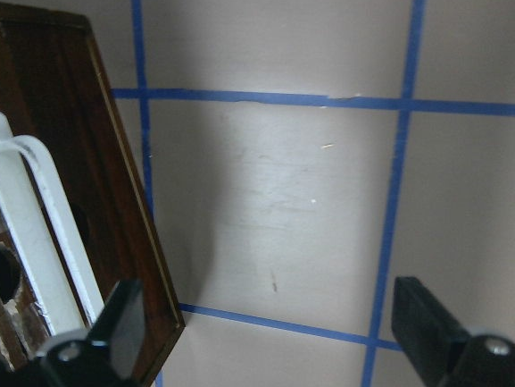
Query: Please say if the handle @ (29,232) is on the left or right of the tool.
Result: Left
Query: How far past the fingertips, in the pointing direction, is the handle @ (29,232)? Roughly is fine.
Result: 110 mm
